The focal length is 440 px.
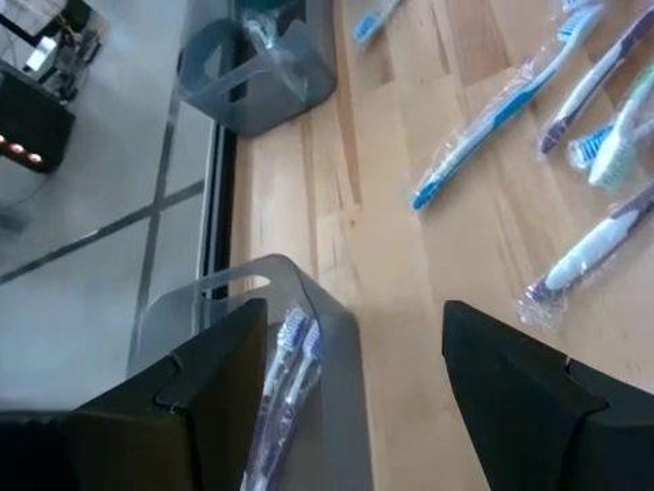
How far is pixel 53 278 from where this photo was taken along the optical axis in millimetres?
2511

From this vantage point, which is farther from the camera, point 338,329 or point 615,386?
point 338,329

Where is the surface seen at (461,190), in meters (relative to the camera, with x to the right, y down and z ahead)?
(0.095, -0.039, 0.314)

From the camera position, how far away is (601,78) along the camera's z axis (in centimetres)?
28.2

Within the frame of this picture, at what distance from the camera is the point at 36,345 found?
2.311 meters

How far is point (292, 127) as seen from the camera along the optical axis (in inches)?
17.62

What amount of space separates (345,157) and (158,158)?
2259mm

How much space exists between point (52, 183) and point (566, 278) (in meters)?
3.533

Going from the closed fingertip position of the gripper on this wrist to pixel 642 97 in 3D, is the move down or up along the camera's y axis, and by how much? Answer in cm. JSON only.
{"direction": "up", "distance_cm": 10.5}

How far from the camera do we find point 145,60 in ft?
10.038

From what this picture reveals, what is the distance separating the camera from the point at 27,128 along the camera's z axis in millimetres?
2870

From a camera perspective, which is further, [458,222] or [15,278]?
[15,278]

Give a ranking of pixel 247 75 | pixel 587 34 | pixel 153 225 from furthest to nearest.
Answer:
pixel 153 225 > pixel 247 75 > pixel 587 34

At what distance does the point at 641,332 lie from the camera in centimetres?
22.4

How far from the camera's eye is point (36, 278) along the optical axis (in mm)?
2629

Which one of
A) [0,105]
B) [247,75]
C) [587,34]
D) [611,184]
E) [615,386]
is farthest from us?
[0,105]

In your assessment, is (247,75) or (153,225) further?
(153,225)

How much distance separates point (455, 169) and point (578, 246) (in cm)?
10.1

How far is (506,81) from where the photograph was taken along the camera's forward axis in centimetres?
32.8

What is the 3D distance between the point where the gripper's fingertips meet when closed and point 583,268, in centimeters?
19.3

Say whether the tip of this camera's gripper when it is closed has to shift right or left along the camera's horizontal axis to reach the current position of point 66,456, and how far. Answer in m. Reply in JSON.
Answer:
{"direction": "left", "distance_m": 0.030}

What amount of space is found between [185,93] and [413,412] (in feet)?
1.164

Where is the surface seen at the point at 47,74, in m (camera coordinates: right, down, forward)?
(-2.110, -1.289, 3.285)

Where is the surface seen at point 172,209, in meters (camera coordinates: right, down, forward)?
(-0.746, -0.174, 2.123)

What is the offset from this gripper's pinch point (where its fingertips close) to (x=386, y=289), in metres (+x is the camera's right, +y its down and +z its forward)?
(0.033, 0.012, 0.205)

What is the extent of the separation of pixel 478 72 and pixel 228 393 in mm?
346

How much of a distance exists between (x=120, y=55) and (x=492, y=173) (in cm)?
375.9
